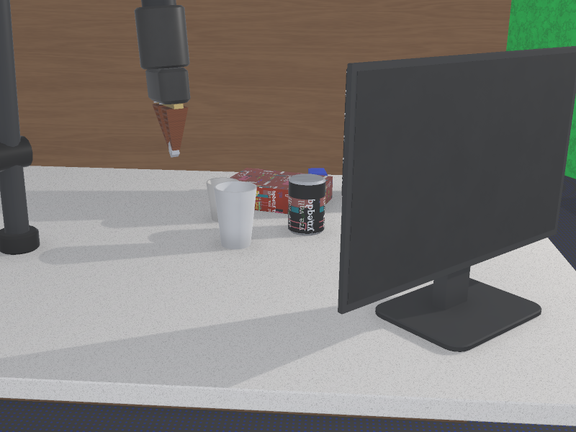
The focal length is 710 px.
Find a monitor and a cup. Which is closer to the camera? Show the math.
Monitor: pixel (451, 184), depth ≈ 98.8 cm
Cup: pixel (235, 212), depth ≈ 130.7 cm
Depths: 98.8 < 130.7
Answer: monitor
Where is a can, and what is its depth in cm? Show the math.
Position in the image: (306, 204)
Endpoints: (305, 235), (307, 174)
Span in the image = √((307 - 305)² + (235 - 174)²) = 61 px
True span ≈ 12.2 cm
Depth = focal length × true span / span in the image = 710 × 12.2 / 61 = 142.0 cm
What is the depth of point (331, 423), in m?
2.21
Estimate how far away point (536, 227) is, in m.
1.17
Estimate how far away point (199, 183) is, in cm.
178.1
